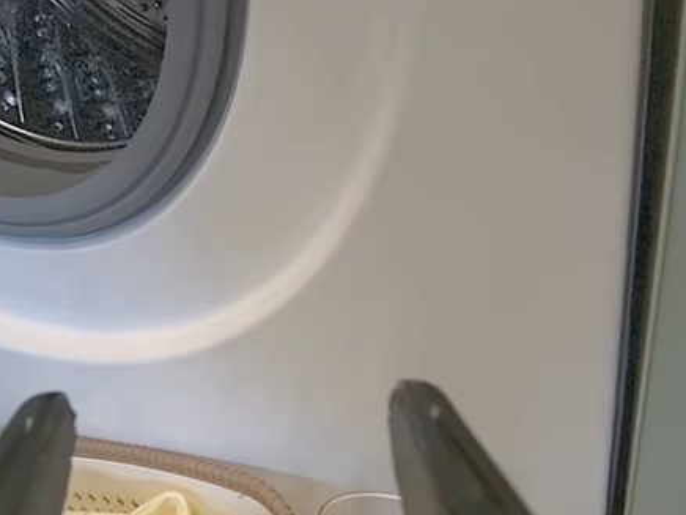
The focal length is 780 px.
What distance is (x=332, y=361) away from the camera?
0.369 metres

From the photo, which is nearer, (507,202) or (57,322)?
(507,202)

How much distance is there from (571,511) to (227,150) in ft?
0.808

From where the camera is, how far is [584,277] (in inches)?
11.73

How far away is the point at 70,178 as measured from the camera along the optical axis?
1.261ft

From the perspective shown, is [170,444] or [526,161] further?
[170,444]

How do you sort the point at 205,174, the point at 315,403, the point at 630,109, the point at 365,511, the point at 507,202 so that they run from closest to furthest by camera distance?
the point at 630,109
the point at 507,202
the point at 205,174
the point at 315,403
the point at 365,511

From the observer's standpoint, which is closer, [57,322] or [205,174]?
[205,174]

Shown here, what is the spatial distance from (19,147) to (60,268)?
0.076 m

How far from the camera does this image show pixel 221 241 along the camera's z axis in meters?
0.360

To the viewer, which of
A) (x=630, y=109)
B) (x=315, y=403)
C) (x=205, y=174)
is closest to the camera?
(x=630, y=109)

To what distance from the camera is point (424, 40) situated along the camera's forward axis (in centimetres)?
25.5

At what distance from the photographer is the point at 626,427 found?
35.8 centimetres

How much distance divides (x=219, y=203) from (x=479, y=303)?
0.122 m

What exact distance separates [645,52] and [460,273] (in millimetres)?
105

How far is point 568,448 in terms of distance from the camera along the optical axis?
0.361 meters

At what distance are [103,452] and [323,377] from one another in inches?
7.61

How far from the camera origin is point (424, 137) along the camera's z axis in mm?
279

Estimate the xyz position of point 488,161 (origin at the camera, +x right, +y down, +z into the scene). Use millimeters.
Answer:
(49, -32, 278)

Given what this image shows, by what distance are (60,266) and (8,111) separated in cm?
11.7

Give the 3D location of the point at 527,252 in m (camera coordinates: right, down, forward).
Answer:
(0.067, -0.001, 0.297)

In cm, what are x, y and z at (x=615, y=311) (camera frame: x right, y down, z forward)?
(10.2, 2.1, 30.4)

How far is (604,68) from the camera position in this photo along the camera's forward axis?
24.6 cm
